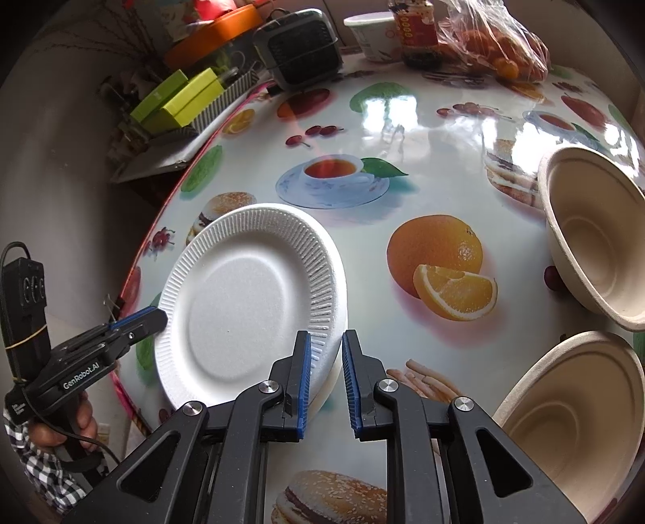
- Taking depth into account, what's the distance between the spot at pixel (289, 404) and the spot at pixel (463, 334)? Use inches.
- 4.1 inches
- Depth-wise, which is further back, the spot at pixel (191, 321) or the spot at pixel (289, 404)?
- The spot at pixel (191, 321)
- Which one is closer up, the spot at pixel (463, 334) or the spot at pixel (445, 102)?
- The spot at pixel (463, 334)
